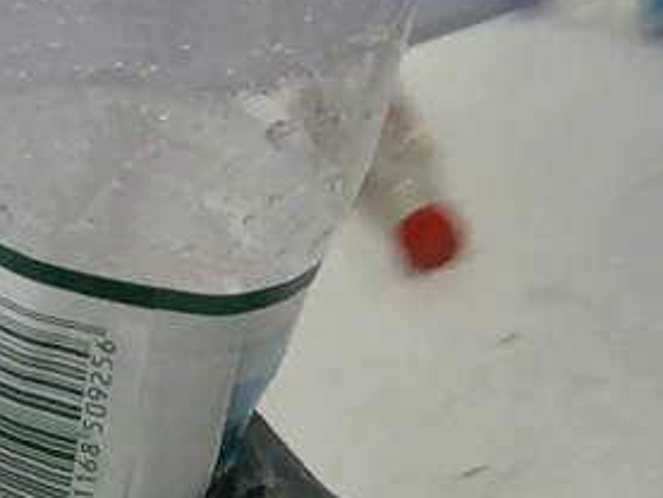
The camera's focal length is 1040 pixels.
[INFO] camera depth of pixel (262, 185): 10.5cm
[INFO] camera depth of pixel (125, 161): 10.1cm
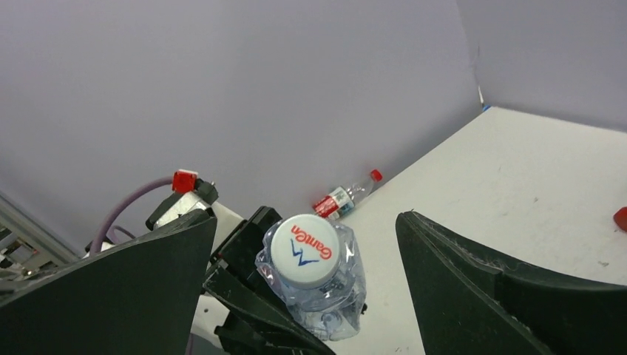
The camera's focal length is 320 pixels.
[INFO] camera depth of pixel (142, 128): 62.9cm
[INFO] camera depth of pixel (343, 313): 25.2cm
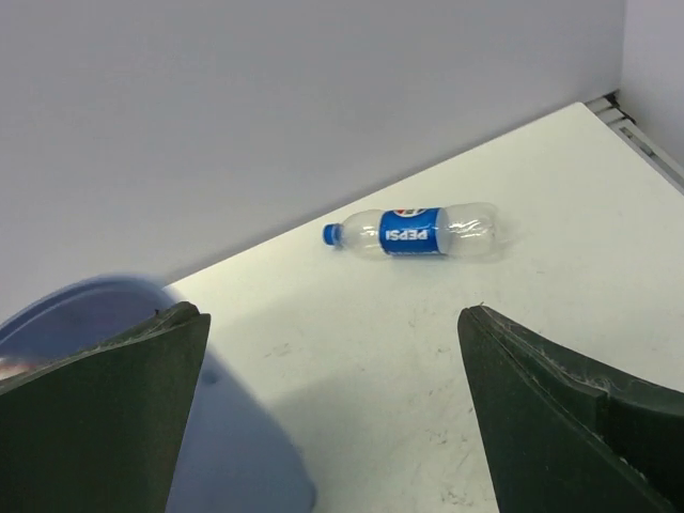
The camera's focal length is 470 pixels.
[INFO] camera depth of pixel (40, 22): 46.9cm
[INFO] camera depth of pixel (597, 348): 45.6cm
